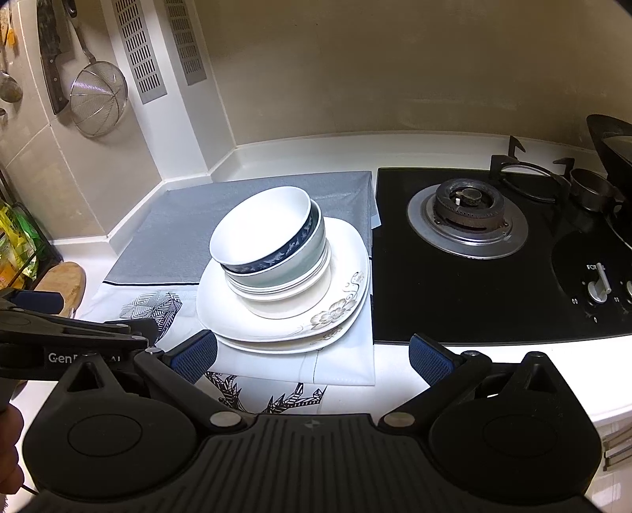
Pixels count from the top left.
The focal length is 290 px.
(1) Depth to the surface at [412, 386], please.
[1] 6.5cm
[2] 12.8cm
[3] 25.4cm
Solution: 3
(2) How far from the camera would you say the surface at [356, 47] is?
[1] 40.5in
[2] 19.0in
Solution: 2
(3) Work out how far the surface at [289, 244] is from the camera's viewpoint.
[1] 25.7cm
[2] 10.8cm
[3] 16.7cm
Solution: 1
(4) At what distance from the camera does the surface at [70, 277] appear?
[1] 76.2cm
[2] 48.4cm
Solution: 2
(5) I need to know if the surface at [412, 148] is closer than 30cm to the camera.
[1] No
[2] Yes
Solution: 1
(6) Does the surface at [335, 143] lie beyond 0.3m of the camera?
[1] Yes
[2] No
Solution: 1
